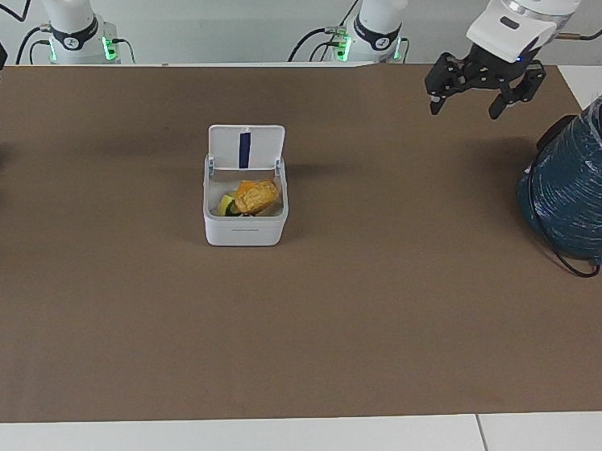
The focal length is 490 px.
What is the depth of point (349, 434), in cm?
77.1
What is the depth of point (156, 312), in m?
0.876
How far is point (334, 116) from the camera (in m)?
1.152
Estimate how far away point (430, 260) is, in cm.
94.4
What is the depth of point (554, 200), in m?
0.913
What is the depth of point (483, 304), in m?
0.897
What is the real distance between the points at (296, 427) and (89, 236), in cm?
50.0
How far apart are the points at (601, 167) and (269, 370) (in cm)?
63.9
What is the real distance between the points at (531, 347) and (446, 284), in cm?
16.4
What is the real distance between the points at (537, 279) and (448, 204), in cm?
20.6
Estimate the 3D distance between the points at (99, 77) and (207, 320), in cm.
65.5
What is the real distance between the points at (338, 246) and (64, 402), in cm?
54.7
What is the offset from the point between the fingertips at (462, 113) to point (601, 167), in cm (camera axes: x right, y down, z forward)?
25.3, 8.5, 5.2
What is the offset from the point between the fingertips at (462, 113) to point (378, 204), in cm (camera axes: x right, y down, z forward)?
-5.2, 16.4, 25.8
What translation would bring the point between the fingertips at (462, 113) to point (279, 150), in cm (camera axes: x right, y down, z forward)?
-26.6, 5.4, 14.9
